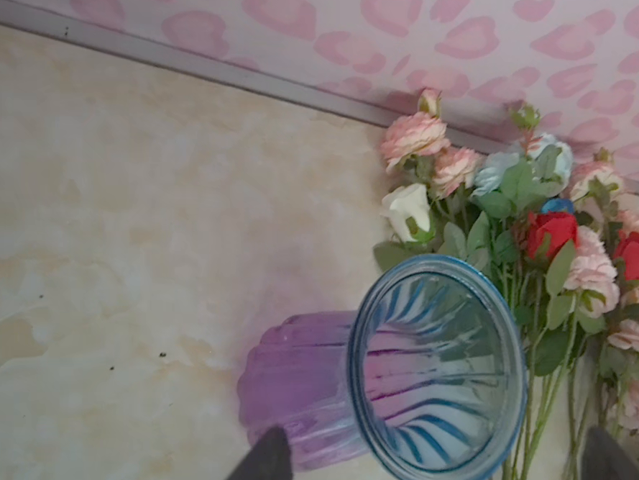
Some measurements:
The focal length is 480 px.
[INFO] point column 121, row 178 range from camera: 42.7 centimetres
[INFO] larger camera distance point column 502, row 147 or point column 116, row 43: Point column 502, row 147
[INFO] point column 596, row 330 minus point column 215, row 255 depth: 8.5 centimetres
[INFO] viewer distance to point column 49, row 122: 42.1 centimetres
[INFO] point column 120, row 19 observed depth: 46.3 centimetres
